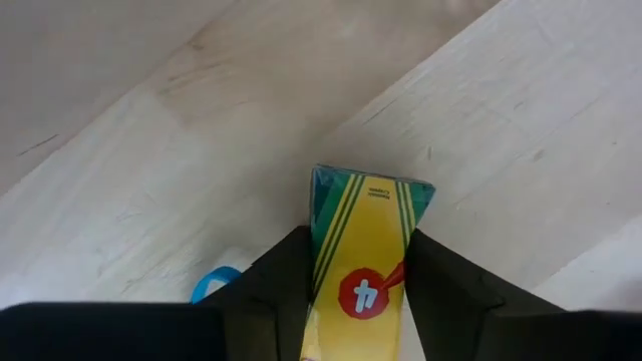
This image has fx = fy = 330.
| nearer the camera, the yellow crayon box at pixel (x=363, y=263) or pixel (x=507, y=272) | The yellow crayon box at pixel (x=363, y=263). |
